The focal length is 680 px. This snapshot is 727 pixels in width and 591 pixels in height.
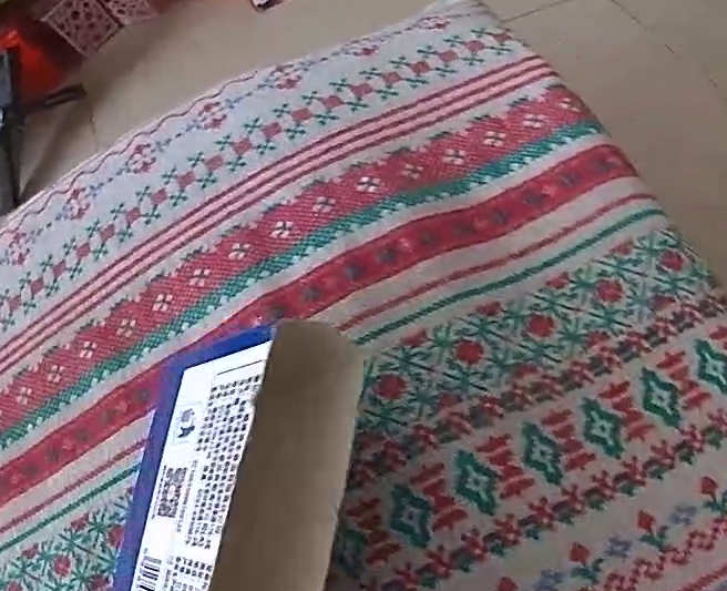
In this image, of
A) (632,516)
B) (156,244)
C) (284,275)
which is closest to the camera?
(632,516)

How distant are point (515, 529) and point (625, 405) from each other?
0.04 metres

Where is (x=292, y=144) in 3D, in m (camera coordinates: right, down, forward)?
(-0.022, -0.050, 0.222)

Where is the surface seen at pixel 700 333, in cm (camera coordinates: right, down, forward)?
(8.8, 0.4, 16.5)

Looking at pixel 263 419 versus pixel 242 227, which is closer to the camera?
pixel 263 419

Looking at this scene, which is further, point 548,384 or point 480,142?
point 480,142

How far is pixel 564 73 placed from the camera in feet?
2.10

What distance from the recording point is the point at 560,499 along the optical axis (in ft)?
0.49

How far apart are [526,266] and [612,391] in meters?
0.04

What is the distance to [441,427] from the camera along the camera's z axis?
0.533 feet

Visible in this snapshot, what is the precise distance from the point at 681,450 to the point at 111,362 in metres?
0.16

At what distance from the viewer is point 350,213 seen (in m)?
0.20

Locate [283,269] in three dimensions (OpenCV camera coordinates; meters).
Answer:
(-0.023, -0.008, 0.198)

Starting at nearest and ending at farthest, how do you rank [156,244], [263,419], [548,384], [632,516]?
[263,419] < [632,516] < [548,384] < [156,244]

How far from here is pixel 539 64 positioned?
0.732 feet

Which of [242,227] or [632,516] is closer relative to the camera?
[632,516]

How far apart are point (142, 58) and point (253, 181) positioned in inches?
28.83

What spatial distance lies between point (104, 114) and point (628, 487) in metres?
0.81

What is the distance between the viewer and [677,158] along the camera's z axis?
22.11 inches

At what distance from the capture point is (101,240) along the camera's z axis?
228 millimetres

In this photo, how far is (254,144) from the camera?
22.6cm

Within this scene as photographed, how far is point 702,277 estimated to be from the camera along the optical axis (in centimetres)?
17.5

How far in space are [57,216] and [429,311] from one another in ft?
0.49
